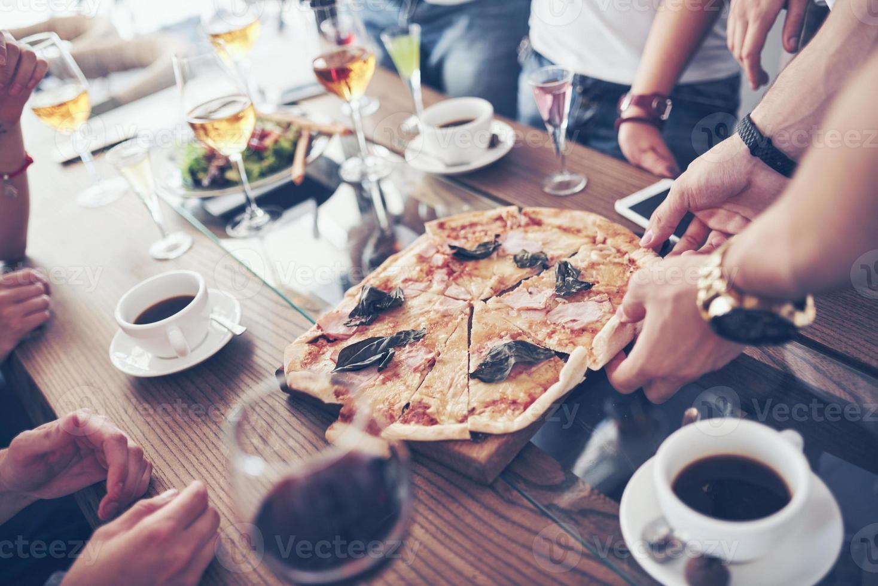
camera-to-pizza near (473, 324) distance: 70 centimetres
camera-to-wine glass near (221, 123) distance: 83 centimetres
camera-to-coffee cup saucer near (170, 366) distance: 71 centimetres
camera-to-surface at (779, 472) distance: 48 centimetres
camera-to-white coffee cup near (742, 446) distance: 50 centimetres
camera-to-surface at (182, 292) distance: 74 centimetres
